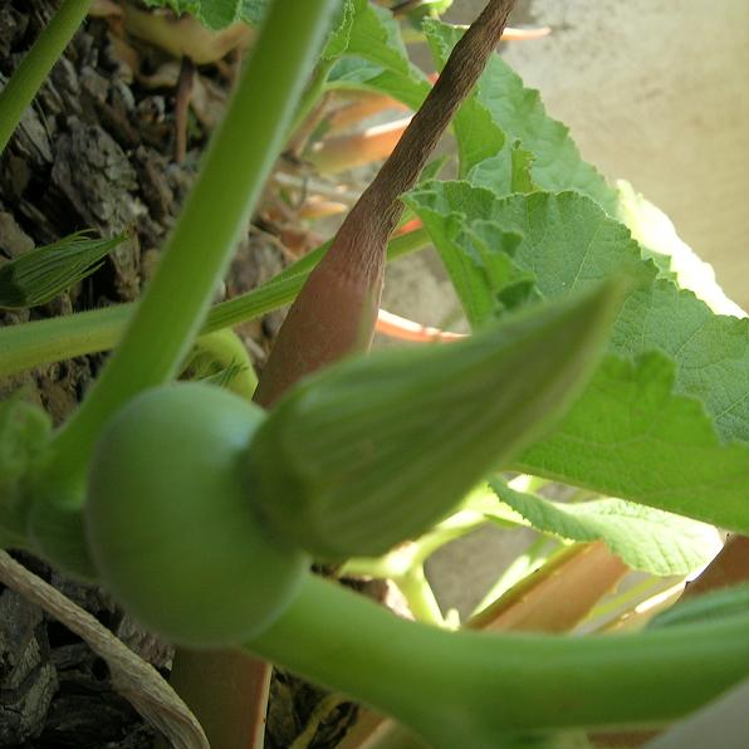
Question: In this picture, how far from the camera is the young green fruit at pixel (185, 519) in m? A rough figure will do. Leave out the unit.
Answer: 0.29

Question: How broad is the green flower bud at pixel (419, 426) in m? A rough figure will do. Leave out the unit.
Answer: 0.03

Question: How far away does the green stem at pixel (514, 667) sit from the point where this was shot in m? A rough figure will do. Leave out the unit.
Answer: 0.30

